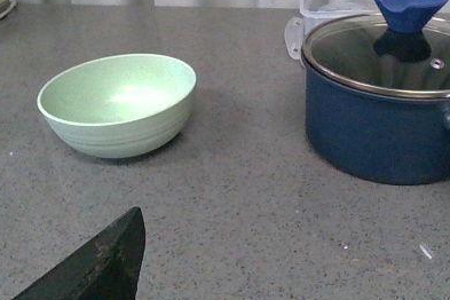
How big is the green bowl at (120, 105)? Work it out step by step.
Actual size: about 12.6 cm
Edges: (38, 105), (191, 105)
Size in the image = 191 - 38 = 153 px
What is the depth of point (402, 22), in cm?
35.6
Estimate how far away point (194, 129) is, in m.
0.443
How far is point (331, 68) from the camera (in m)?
0.351
